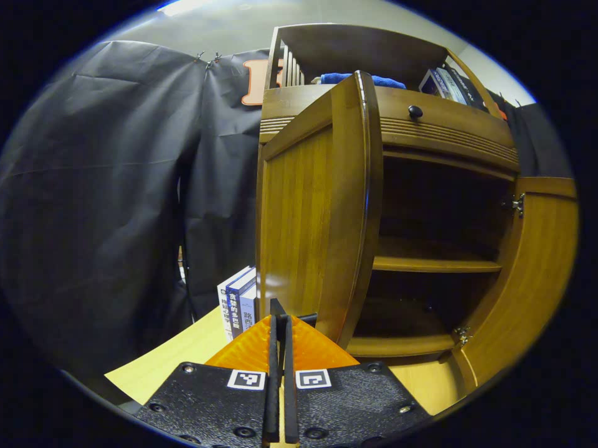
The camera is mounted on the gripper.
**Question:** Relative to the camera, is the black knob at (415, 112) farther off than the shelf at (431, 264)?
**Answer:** no

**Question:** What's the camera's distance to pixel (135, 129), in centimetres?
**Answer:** 40.5 centimetres

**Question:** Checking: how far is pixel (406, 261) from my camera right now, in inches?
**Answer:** 13.0 inches

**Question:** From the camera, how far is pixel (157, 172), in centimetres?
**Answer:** 49.7 centimetres

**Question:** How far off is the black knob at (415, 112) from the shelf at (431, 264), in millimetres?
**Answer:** 305 millimetres

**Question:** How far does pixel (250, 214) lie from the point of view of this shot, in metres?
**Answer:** 0.765 metres

